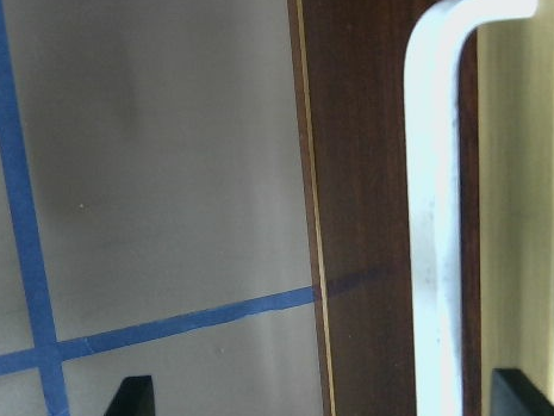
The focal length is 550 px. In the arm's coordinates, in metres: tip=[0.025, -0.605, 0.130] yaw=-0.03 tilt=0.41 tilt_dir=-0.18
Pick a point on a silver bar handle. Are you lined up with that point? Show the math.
Silver bar handle: at (430, 256)
Going straight down, the gripper lands at: (196, 257)
Gap right in the picture ≈ 0.024 m
Gap up in the picture ≈ 0.041 m
Picture right, in the arm's axes = (cos(yaw), sin(yaw)) = (cos(-0.03), sin(-0.03)) = (1.000, -0.030)
Picture up, in the arm's axes = (-sin(yaw), cos(yaw)) = (0.030, 1.000)
Move = gap right × picture right + gap up × picture up = 0.024 × (1.000, -0.030) + 0.041 × (0.030, 1.000) = (0.025, 0.040) m
Goal = tip + move = (0.025, -0.605) + (0.025, 0.040) = (0.050, -0.565) m
Distance to move = √(0.025² + 0.040²) = 0.047 m
Lined up (within 0.02 m)? 0.047 ≥ 0.02, so no
